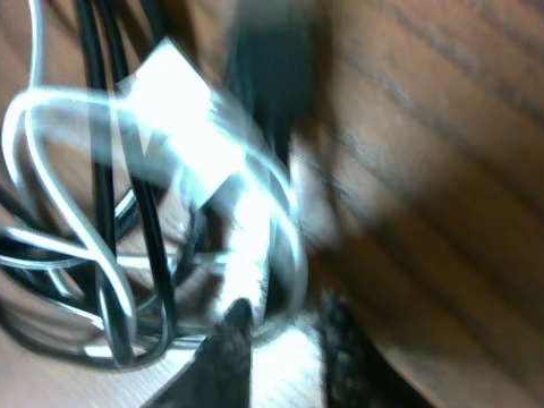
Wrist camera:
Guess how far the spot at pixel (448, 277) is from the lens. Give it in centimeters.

Maybe 8.1 cm.

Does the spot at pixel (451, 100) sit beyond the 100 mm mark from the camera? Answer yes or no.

no

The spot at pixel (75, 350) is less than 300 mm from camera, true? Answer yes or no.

yes

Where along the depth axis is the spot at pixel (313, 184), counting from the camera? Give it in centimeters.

That's 8.8 cm.

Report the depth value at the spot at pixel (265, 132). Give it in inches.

Roughly 3.5 in from the viewpoint.

